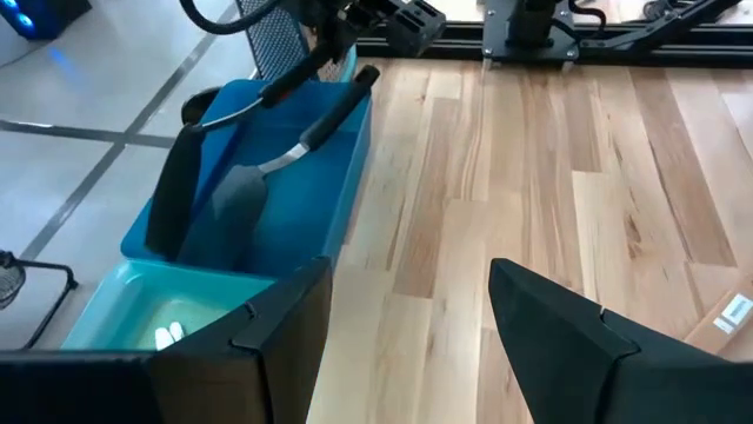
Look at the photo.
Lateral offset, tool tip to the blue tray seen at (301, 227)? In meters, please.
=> Just about 0.095 meters to the left.
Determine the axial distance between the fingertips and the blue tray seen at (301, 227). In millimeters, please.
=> Approx. 286 millimeters.
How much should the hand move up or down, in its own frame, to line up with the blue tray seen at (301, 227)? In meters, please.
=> Shift 0.098 meters down.
